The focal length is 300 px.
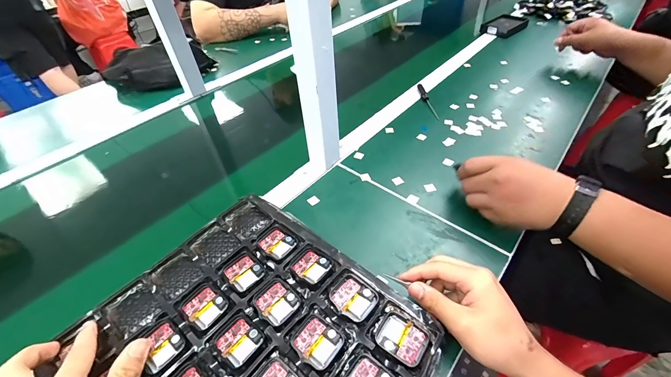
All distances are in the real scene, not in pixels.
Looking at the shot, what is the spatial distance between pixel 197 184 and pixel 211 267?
76.1 centimetres

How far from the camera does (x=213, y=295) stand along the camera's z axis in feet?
1.020

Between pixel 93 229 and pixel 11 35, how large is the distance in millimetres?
1579

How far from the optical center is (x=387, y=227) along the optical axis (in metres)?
0.431

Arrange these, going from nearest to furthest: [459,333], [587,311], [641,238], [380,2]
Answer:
[459,333] → [641,238] → [587,311] → [380,2]

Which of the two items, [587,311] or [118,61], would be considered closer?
[587,311]

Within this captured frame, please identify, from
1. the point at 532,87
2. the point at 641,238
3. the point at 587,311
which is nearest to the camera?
the point at 641,238

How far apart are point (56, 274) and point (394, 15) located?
183.9 cm

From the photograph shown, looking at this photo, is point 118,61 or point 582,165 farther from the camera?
point 118,61

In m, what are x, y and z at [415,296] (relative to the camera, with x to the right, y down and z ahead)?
(0.084, 0.112, 0.310)

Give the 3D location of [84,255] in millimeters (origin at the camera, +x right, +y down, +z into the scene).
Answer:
(-917, 246, 1088)

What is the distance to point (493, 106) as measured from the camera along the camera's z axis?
2.091 ft

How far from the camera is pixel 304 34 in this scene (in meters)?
0.368

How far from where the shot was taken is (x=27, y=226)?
955mm

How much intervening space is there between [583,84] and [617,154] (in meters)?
0.342

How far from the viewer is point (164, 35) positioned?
64.5 cm

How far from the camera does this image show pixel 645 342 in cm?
48.9

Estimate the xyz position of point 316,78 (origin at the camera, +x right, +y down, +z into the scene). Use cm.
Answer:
(-2.5, -14.9, 40.0)

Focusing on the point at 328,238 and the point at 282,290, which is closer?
the point at 282,290

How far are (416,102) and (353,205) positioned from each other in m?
0.330

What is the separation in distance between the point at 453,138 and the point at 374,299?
1.271 ft

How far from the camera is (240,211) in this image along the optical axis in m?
0.392

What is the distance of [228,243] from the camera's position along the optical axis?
1.182 feet
